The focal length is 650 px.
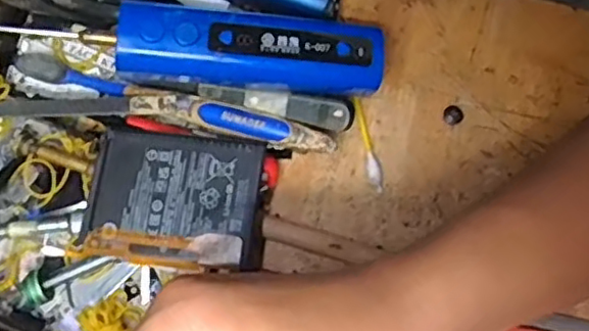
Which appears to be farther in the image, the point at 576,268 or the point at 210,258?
the point at 210,258

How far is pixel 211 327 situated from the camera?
0.220 metres

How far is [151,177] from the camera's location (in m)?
0.327

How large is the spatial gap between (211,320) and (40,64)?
20.2 centimetres

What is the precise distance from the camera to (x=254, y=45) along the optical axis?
0.306 metres

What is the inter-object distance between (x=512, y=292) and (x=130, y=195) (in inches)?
7.20

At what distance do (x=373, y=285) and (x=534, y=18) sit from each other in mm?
208

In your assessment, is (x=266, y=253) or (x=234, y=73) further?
(x=266, y=253)

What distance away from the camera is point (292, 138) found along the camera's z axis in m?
0.329

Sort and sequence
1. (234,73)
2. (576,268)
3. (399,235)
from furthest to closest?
(399,235) → (234,73) → (576,268)

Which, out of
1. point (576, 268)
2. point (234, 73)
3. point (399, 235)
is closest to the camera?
point (576, 268)

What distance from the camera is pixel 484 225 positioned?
0.247m

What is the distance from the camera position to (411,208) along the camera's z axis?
346 millimetres

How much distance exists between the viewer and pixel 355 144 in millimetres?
352

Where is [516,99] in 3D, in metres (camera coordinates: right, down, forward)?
(0.122, -0.037, 0.352)

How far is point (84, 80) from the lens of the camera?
14.15 inches

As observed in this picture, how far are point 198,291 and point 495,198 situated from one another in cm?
12.0

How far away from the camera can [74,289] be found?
1.115 ft

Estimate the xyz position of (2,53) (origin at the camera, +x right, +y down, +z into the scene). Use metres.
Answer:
(-0.161, -0.062, 0.356)

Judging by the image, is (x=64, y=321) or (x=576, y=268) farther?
(x=64, y=321)

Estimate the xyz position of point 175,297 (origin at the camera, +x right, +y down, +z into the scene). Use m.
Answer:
(-0.040, 0.044, 0.228)

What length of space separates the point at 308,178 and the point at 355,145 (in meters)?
0.031

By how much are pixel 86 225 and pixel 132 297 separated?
0.044 meters
